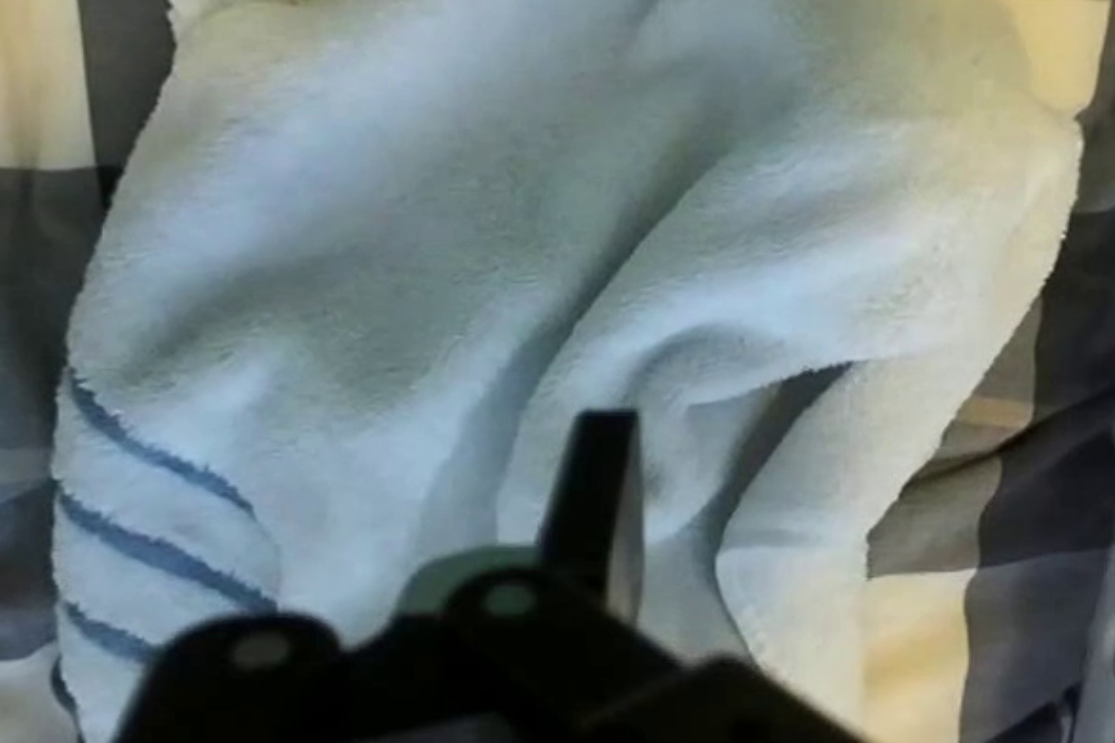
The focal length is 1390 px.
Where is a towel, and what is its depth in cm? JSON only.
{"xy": [604, 143], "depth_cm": 36.8}
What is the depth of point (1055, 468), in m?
0.472
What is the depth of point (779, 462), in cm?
38.2
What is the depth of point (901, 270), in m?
0.356
